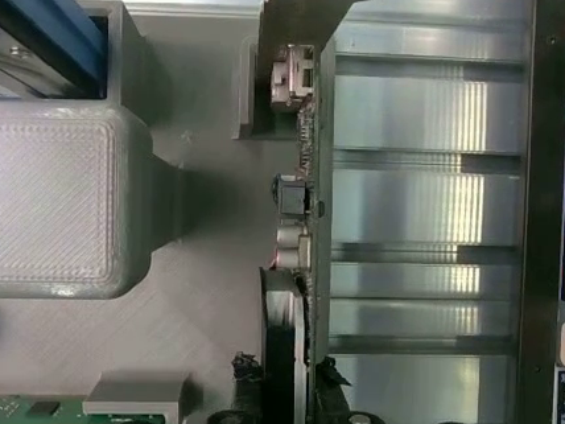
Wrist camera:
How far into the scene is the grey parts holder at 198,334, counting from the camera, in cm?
Approx. 21.4 centimetres.
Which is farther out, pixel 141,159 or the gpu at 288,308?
The gpu at 288,308.
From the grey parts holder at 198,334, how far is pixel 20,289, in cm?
Approx. 14.8 centimetres.
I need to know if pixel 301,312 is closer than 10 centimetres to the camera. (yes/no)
No.
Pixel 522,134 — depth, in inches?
Approx. 8.7 inches.
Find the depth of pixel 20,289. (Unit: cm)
Approx. 7.2 centimetres.
